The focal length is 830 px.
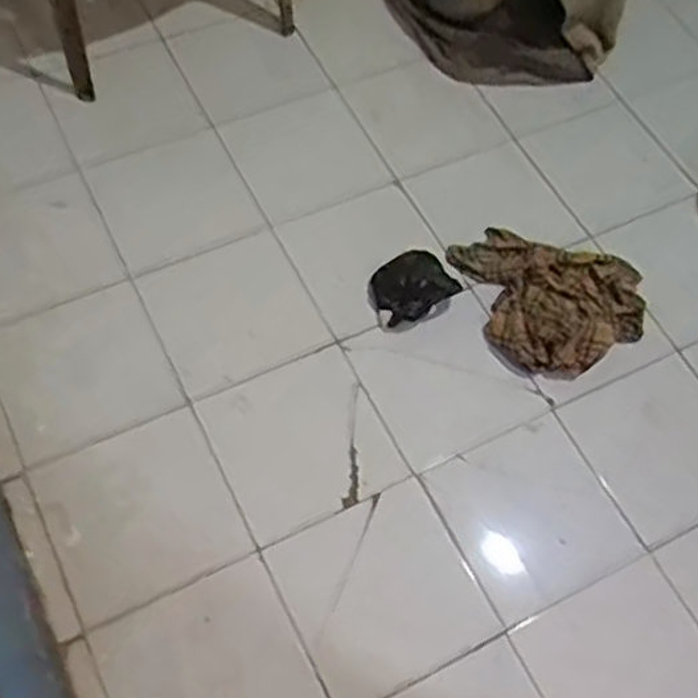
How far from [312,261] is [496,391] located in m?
0.459

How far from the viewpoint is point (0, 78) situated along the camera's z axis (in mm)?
1802

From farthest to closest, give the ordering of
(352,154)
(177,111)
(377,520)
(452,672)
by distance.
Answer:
(177,111), (352,154), (377,520), (452,672)

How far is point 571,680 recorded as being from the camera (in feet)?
4.391

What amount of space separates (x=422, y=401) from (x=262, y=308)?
371 millimetres

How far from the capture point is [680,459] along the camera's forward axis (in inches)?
63.36

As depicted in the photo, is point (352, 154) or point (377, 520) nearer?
point (377, 520)

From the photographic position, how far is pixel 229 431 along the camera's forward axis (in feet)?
4.968

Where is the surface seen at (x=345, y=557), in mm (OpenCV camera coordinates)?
(-6, 361, 1423)

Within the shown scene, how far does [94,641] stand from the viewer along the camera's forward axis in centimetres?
132.3

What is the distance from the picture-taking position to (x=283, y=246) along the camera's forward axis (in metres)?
1.738

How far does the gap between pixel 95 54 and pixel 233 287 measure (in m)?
0.856

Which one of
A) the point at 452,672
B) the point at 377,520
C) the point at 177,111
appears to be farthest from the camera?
the point at 177,111

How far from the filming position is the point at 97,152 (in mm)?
1924

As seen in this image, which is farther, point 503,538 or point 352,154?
point 352,154

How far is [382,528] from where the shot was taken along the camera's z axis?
4.756 ft

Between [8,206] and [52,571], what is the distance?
30.20 inches

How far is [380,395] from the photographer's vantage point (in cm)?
162.9

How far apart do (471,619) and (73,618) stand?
660 mm

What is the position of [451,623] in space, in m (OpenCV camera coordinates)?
(0.173, 0.463, 1.381)

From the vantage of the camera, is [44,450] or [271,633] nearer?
[271,633]

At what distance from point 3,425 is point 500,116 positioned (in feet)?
4.388

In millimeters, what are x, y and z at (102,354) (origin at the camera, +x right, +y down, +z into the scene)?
(-484, 12, 1625)
